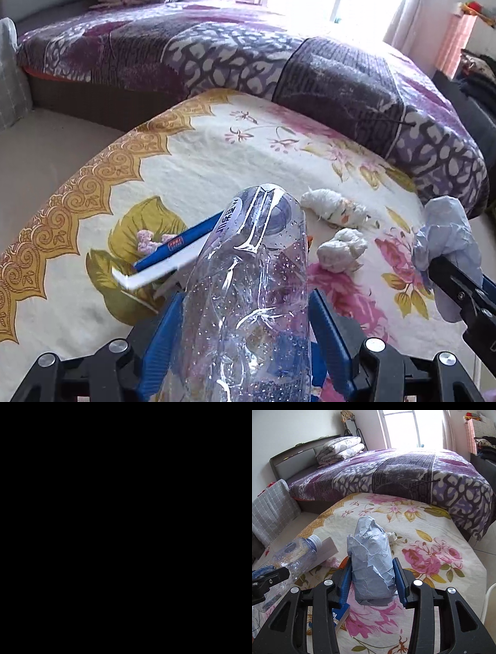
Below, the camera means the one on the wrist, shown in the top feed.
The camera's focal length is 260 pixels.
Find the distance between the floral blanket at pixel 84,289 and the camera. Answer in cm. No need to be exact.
21 centimeters.
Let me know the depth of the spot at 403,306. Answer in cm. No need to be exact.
25 centimeters.
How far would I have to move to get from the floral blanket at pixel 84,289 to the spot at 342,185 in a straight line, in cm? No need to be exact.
35 centimeters.
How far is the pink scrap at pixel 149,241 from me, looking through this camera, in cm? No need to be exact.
24 centimeters.
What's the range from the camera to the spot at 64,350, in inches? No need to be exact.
7 inches.
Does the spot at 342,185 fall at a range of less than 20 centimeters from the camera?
No.
